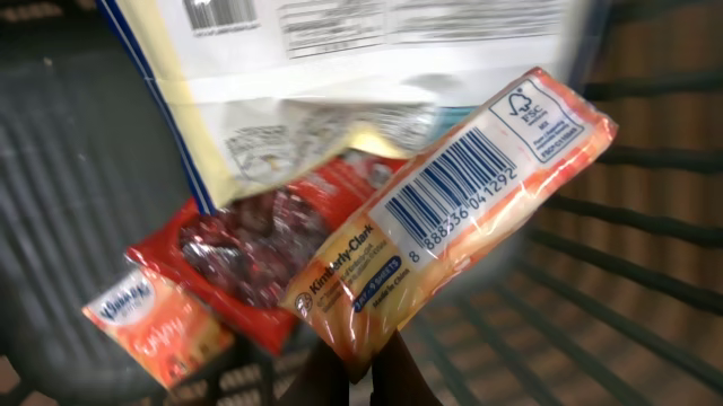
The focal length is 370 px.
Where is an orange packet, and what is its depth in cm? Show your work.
Position in the image: (151, 317)
Opposite edges: (115, 284), (202, 364)
Apparent size = sqrt((202 - 115)^2 + (364 - 284)^2) = 118 px
Physical size ≈ 7.2 cm
Distance = focal length * physical size / apparent size = 370 * 7.2 / 118 = 22.6 cm
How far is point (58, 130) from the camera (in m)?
0.212
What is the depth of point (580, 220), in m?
0.231
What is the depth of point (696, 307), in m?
0.173
